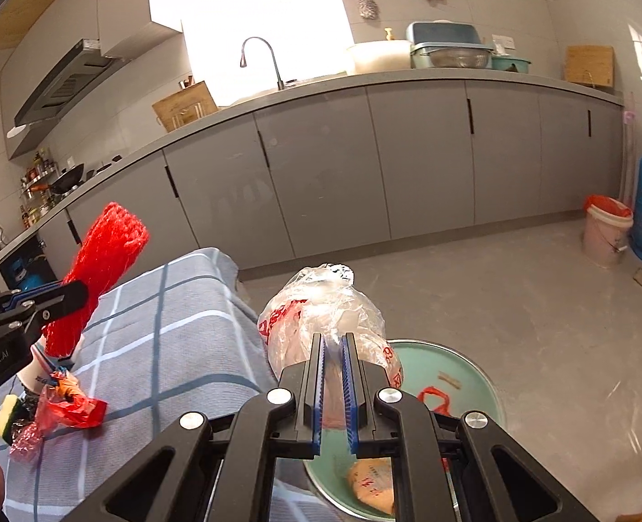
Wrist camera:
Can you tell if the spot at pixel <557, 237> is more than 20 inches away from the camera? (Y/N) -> Y.
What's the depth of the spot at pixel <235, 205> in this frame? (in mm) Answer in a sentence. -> The spot at pixel <235, 205> lies at roughly 1118 millimetres from the camera.
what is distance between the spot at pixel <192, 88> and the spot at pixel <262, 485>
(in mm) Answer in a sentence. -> As the crow flies, the spot at pixel <192, 88> to the spot at pixel <262, 485> is 1672 millimetres.
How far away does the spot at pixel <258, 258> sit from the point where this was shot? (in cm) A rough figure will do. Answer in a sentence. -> The spot at pixel <258, 258> is at a depth of 125 centimetres.
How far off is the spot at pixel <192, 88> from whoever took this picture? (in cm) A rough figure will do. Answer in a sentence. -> The range from the camera to the spot at pixel <192, 88> is 120 centimetres.
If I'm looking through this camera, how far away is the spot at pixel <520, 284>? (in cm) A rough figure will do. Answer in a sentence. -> From the viewpoint of this photo, the spot at pixel <520, 284> is 87 centimetres away.
